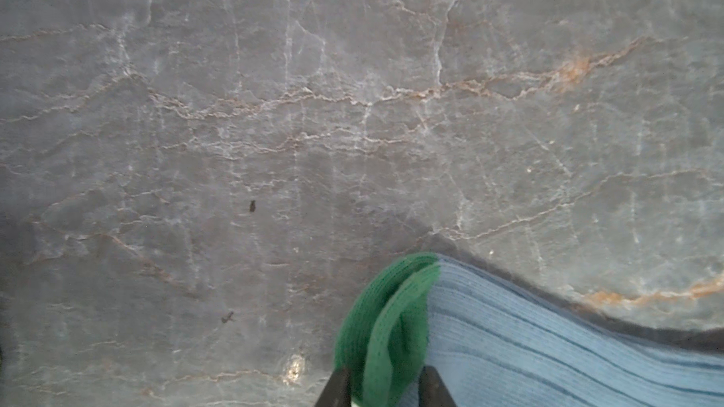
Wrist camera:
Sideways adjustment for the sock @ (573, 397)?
right by 8.7 cm
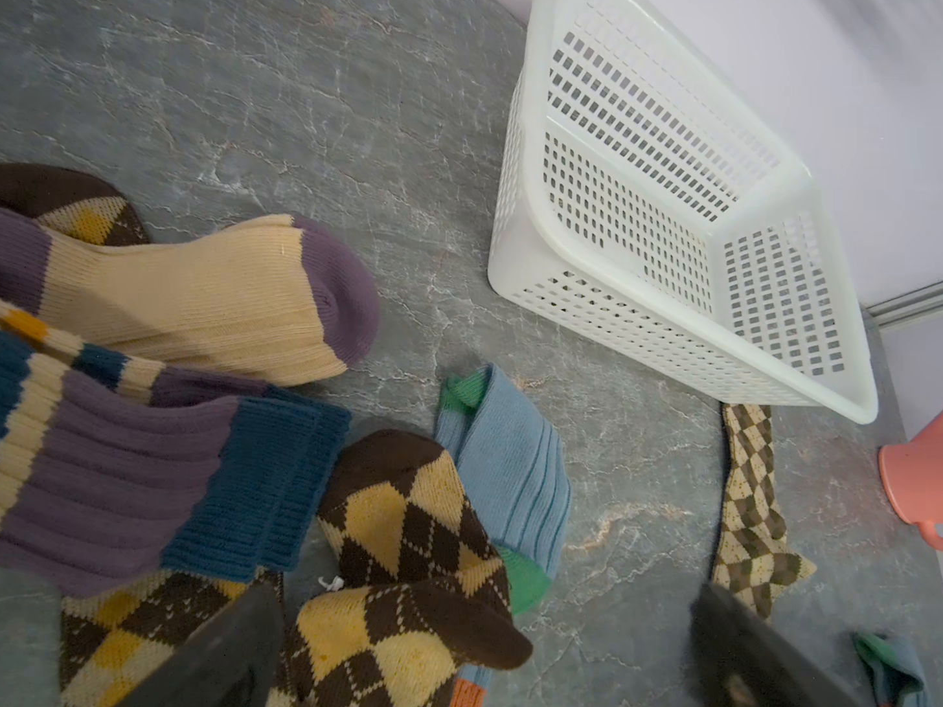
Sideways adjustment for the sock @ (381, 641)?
left by 3.9 cm
